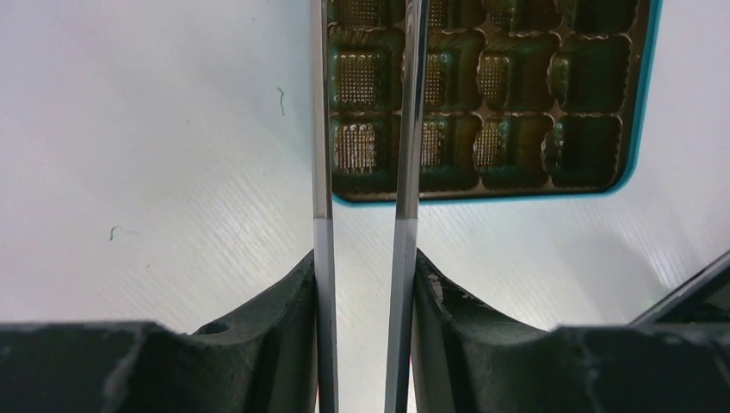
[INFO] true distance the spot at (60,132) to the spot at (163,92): 64 mm
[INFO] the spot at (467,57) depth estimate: 204 mm
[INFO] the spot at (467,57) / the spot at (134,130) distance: 200 mm
